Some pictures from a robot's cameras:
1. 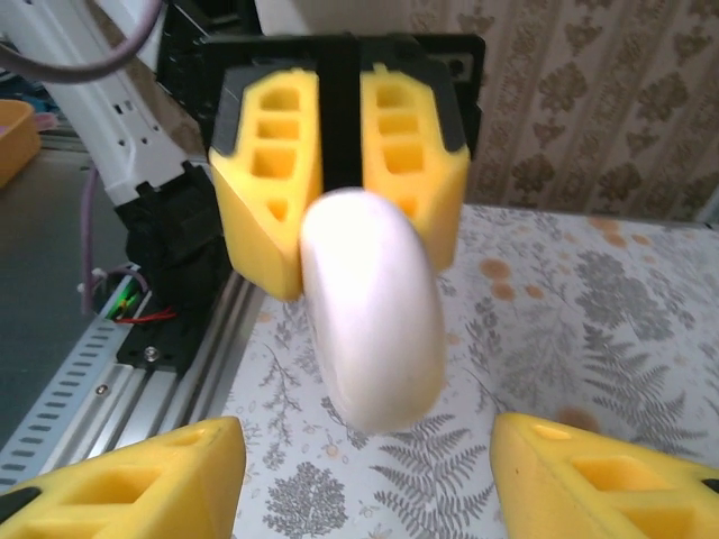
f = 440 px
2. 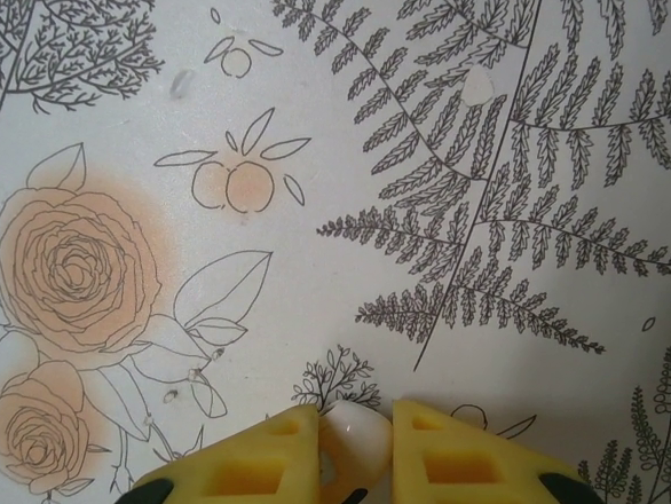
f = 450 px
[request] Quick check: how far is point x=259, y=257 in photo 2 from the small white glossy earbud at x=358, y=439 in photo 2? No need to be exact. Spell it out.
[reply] Four centimetres
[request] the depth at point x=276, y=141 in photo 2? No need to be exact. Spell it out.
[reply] Nine centimetres
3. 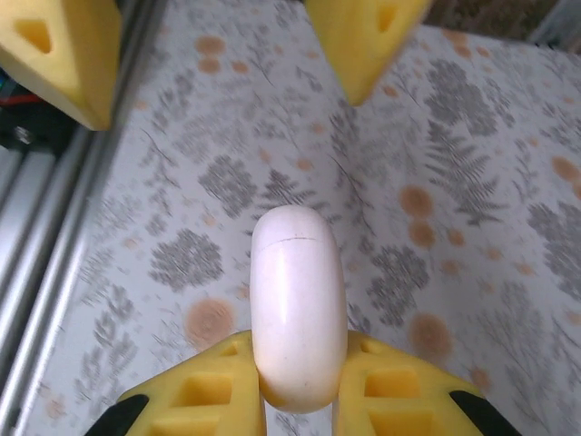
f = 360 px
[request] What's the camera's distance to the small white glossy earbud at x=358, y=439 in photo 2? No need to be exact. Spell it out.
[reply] Eight centimetres
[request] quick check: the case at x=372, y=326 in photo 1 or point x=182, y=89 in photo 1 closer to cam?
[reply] The case at x=372, y=326 in photo 1
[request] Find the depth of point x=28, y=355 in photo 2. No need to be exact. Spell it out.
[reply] Ten centimetres
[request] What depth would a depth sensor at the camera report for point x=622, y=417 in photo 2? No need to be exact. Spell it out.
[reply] Nine centimetres
